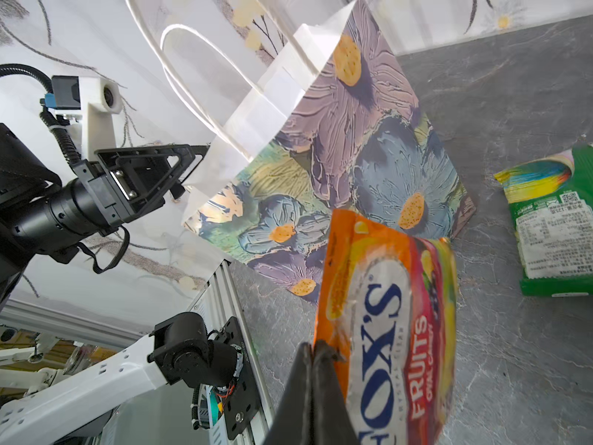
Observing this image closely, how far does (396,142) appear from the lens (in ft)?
0.64

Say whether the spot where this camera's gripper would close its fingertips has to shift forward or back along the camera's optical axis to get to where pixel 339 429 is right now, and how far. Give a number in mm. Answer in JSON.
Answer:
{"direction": "back", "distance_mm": 34}

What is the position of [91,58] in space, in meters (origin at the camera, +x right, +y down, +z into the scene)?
(-0.393, -0.296, 0.502)

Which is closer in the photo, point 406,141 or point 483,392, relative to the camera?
point 406,141

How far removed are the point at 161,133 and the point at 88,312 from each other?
1.493 feet

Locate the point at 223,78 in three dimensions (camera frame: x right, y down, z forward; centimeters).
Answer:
(-16.9, -31.9, 59.5)

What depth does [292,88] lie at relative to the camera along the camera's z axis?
0.955 feet

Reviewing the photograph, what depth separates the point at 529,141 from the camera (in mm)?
300

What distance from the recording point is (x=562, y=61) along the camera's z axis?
1.039 ft

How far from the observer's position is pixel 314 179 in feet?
0.56

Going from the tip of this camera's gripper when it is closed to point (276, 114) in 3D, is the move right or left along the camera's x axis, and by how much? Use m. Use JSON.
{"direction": "left", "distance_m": 0.028}

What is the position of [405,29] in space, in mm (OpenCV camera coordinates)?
(276, -457, 605)

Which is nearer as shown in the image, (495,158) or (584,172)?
(584,172)

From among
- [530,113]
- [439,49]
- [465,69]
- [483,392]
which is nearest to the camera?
[483,392]

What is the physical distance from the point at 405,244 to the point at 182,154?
23.4 centimetres

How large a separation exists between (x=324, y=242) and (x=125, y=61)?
58.0cm

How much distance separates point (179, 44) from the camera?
542 millimetres

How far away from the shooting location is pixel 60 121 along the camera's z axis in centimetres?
26.7

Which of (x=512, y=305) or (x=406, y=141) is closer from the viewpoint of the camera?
(x=406, y=141)

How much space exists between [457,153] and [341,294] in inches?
14.88

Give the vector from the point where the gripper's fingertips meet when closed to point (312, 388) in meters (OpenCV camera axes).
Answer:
(0.000, -0.001, -0.020)

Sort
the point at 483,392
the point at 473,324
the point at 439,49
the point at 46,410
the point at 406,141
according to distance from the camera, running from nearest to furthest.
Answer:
1. the point at 406,141
2. the point at 483,392
3. the point at 473,324
4. the point at 46,410
5. the point at 439,49

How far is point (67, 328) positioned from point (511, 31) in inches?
42.82

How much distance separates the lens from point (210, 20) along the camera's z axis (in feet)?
1.79

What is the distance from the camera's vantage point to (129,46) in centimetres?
51.5

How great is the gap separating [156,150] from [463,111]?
1.483 feet

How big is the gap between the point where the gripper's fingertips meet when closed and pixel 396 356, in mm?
36
